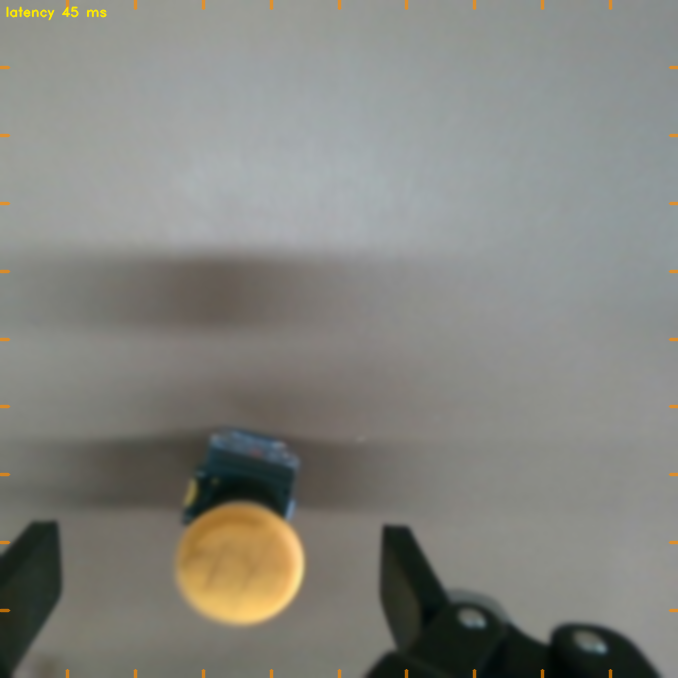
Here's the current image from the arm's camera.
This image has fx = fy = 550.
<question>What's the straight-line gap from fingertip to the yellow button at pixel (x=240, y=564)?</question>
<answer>8 mm</answer>
